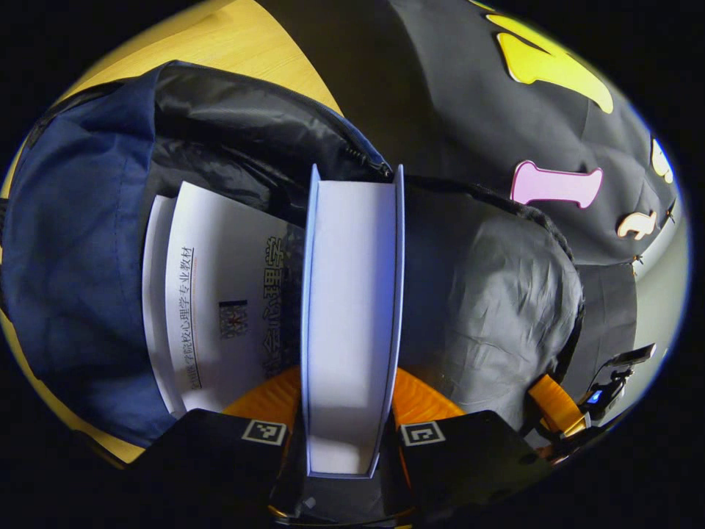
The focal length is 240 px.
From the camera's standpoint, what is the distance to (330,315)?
0.316 feet

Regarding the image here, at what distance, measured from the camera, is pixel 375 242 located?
9.8cm

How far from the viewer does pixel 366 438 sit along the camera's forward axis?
8.8cm

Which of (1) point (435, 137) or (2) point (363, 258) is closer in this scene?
(2) point (363, 258)

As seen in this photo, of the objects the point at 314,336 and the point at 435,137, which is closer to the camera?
the point at 314,336

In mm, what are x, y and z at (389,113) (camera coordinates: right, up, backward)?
(70, 322, -346)

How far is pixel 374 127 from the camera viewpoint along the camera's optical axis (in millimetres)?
390

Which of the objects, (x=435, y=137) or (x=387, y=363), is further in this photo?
(x=435, y=137)

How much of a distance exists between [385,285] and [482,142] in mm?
451

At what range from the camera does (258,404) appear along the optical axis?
81mm

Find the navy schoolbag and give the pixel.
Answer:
[79, 242]

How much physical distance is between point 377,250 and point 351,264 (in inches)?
0.51

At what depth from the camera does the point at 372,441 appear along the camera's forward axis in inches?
3.44

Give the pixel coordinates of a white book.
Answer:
(219,293)

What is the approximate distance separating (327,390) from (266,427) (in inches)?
1.56

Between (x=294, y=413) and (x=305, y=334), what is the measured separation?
4.1 cm

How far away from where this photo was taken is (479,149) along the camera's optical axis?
36.4cm

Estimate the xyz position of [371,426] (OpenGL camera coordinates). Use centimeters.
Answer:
(1.0, -9.2, -8.9)

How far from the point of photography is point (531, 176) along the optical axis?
0.368 meters
